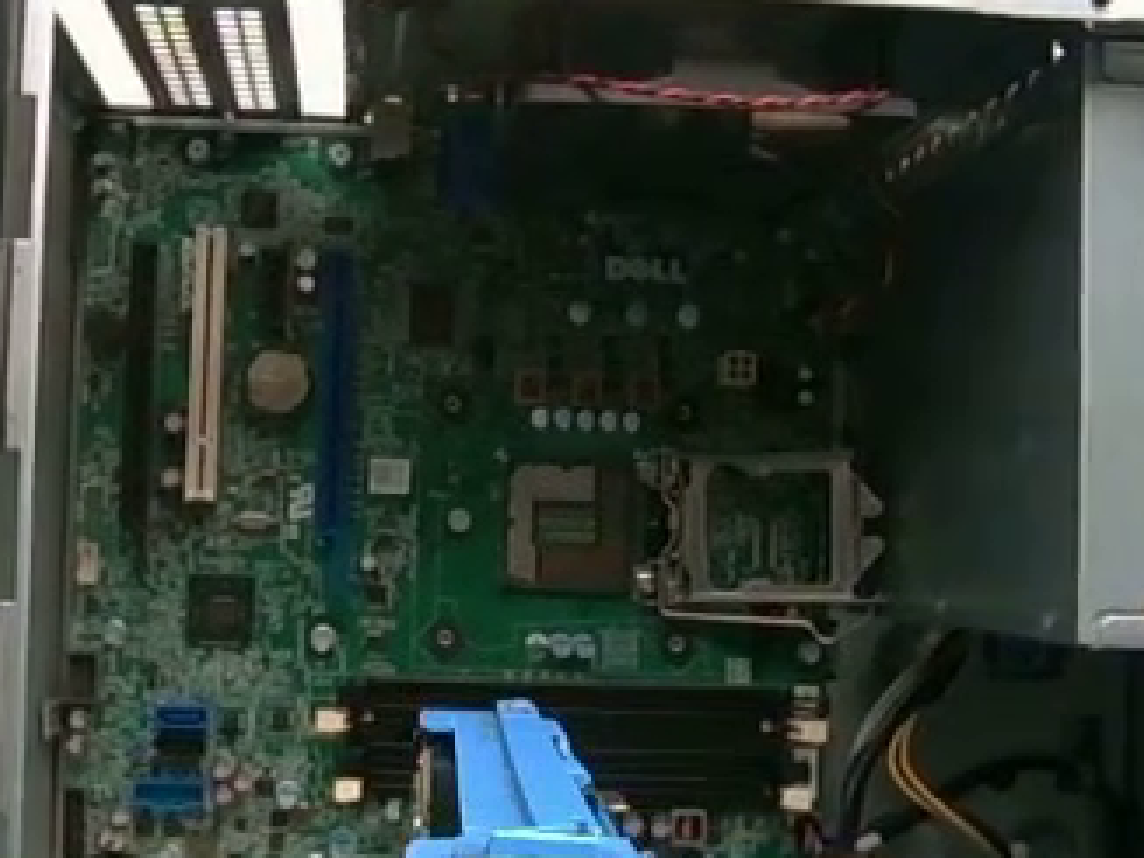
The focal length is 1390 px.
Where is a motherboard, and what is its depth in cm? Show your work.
Pixel: (470, 418)
Edges: (79, 488), (872, 515)
Apparent size = sqrt((872 - 79)^2 + (515 - 488)^2) = 793 px
Actual size: about 24.6 cm
Depth = focal length * actual size / apparent size = 1390 * 24.6 / 793 = 43.1 cm
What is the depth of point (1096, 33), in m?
0.311
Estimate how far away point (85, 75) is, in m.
0.408
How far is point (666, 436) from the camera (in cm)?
44.6
